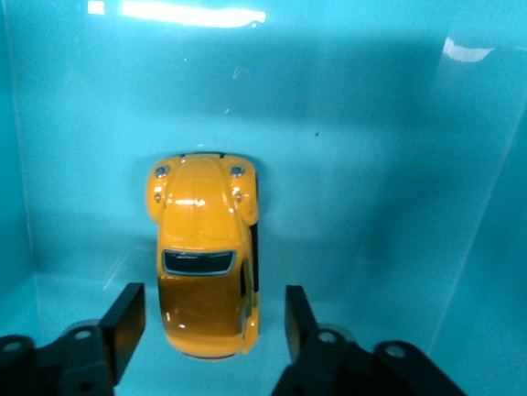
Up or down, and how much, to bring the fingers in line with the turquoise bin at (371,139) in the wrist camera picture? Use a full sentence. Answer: In the gripper's own frame, the turquoise bin at (371,139)'s up/down displacement from the approach line is 8.0cm up.
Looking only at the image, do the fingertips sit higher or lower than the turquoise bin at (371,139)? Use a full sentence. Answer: In the image, the fingertips appear lower than the turquoise bin at (371,139).
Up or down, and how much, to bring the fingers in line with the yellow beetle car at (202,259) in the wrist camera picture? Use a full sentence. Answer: In the gripper's own frame, the yellow beetle car at (202,259)'s up/down displacement from the approach line is 3.2cm up.
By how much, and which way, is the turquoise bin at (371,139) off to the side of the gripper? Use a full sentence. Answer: Measured left/right from the fingertips, the turquoise bin at (371,139) sits 7.0cm right.
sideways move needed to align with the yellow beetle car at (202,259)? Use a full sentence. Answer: The TCP must translate sideways to align with the yellow beetle car at (202,259), by 0.3cm left.
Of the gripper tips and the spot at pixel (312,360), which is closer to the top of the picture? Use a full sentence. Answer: The gripper tips are nearer the top of the picture than the spot at pixel (312,360).
